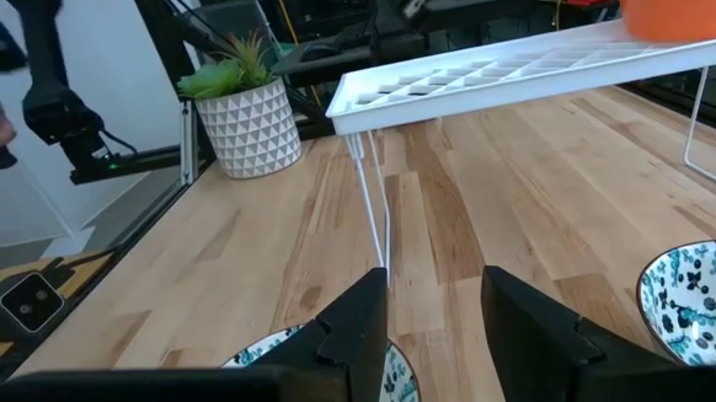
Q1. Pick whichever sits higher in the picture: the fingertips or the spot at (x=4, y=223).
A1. The spot at (x=4, y=223)

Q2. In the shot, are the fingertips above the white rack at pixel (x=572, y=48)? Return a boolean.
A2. False

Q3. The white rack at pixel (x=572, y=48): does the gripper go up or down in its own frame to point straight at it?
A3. Up

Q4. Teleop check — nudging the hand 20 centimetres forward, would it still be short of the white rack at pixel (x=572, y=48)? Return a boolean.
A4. True

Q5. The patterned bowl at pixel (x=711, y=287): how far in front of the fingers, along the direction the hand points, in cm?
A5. Approximately 10.7 centimetres

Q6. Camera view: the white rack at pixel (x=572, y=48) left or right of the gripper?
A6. Right

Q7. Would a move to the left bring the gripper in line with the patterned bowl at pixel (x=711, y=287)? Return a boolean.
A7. False

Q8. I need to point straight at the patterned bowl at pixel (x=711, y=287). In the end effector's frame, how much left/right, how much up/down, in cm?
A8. 17.4 centimetres right, 6.7 centimetres down

